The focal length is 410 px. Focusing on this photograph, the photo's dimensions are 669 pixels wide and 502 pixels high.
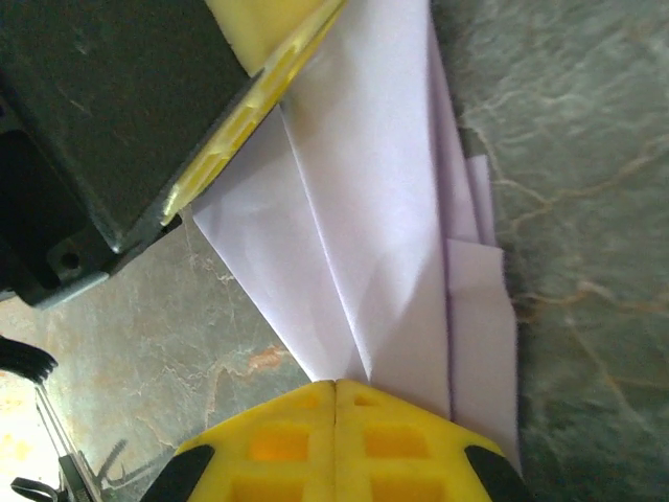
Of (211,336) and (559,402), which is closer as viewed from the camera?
(559,402)

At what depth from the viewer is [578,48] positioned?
0.187 ft

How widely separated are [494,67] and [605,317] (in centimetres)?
4.2

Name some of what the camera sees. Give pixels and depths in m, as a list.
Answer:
- creased layers [398, 209]: 0.078 m

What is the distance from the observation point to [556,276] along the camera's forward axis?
0.061 metres

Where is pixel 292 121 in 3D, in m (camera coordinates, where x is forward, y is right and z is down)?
(0.097, -0.011, -0.030)

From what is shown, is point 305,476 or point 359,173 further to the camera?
point 359,173

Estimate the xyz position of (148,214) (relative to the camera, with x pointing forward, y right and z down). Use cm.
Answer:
(6.6, -3.1, -0.5)

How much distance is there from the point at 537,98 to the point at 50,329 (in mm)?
510

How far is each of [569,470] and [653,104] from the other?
0.176ft

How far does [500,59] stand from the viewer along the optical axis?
6.5cm

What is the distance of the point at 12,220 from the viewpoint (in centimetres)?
6.8

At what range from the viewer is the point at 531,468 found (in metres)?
0.066

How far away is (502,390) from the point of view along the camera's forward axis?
0.222ft

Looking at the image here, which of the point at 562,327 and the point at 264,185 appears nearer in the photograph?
the point at 562,327

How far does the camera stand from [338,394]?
3.25 inches

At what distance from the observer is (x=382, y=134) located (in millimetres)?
80
